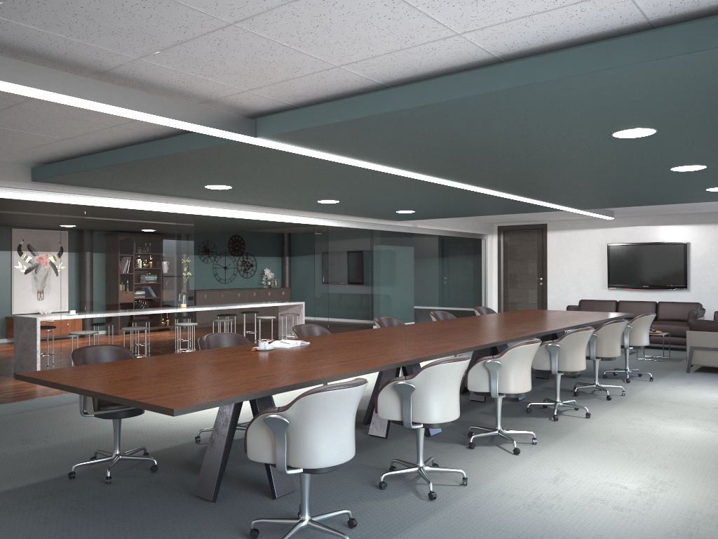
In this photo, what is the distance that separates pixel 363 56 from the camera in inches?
109

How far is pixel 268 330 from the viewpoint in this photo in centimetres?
1304

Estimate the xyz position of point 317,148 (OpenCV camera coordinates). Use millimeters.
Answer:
(-266, -784, 4029)

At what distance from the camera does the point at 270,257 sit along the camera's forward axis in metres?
15.9

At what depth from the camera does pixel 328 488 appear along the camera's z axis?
3553 millimetres

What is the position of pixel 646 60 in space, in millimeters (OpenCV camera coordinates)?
(1095, -798, 2370)

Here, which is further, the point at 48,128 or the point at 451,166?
the point at 451,166

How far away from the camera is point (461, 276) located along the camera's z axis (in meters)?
11.9

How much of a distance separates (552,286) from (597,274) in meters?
0.88

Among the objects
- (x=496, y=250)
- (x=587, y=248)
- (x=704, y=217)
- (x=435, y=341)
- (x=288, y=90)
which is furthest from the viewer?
(x=496, y=250)

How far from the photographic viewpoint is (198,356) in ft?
12.7

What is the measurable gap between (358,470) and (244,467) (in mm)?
725

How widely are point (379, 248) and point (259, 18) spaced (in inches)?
294

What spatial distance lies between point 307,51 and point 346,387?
146 centimetres

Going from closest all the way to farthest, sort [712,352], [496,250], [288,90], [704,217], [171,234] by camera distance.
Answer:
[288,90], [171,234], [712,352], [704,217], [496,250]

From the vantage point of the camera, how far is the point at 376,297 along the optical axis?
9.70 metres

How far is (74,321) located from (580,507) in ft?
15.5

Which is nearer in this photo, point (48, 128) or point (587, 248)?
point (48, 128)

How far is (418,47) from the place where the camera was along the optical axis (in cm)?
265

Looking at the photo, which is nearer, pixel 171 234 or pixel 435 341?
pixel 435 341

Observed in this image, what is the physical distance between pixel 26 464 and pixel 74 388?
1.57 m

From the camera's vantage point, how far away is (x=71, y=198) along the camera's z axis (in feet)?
19.2

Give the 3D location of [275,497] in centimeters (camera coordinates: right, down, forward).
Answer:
(-45, 123, 336)
